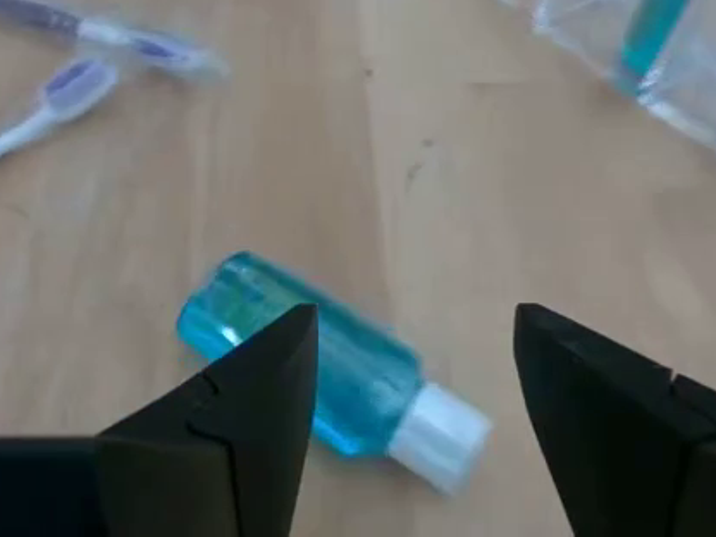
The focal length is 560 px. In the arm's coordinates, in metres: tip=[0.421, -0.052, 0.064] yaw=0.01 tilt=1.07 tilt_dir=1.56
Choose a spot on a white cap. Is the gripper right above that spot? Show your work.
White cap: at (438, 441)
Going straight down, the gripper lands at: (395, 415)
Offset right in the picture ≈ 0.011 m
Offset up in the picture ≈ -0.005 m
Picture right, in the arm's axes = (cos(yaw), sin(yaw)) = (cos(0.01), sin(0.01)) = (1.000, 0.010)
Picture up, in the arm's axes = (-sin(yaw), cos(yaw)) = (-0.010, 1.000)
Move = offset right × picture right + offset up × picture up = 0.011 × (1.000, 0.010) + (-0.005) × (-0.010, 1.000) = (0.011, -0.005) m
New position = tip + move = (0.421, -0.052) + (0.011, -0.005) = (0.432, -0.057) m
Distance to move = √(0.011² + (-0.005)²) = 0.012 m
Lined up (within 0.02 m)? 0.012 < 0.02, so yes
